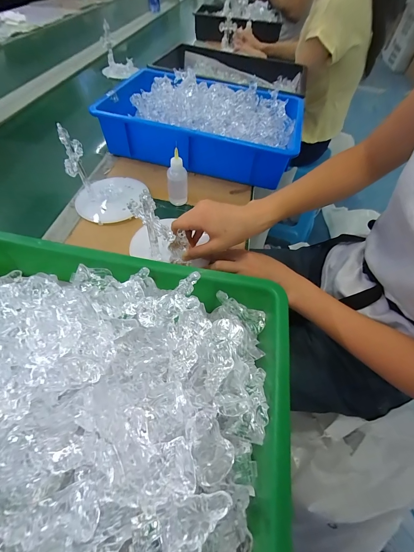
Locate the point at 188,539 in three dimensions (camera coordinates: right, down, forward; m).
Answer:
(-0.011, 0.161, 0.154)

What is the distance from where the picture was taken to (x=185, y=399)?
0.680ft

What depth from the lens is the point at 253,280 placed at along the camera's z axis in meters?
0.274

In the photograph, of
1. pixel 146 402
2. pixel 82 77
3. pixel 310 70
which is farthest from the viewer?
pixel 82 77

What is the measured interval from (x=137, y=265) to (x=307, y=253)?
41.8cm

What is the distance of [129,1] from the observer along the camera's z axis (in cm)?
191.1

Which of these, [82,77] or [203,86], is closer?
[203,86]

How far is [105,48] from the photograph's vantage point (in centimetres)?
91.6

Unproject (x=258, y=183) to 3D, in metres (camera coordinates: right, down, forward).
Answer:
(0.107, -0.194, 0.521)

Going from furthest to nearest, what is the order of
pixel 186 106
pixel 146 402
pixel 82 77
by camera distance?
1. pixel 82 77
2. pixel 186 106
3. pixel 146 402

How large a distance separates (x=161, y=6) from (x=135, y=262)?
6.554 feet

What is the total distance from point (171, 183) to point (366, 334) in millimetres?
373

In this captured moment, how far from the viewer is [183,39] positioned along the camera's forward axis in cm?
158.8

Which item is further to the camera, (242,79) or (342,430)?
(242,79)

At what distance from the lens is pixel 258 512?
19.3 centimetres

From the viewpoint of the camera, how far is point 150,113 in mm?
538

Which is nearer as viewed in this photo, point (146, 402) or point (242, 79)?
point (146, 402)

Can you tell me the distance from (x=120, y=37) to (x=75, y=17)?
1.943 ft

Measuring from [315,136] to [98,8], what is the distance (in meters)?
1.836

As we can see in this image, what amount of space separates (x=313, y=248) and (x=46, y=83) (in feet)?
3.150

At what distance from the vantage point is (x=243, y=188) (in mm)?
523

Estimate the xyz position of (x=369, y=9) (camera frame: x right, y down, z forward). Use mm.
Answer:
(440, -722, 668)

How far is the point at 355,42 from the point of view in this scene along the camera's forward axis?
71.0cm
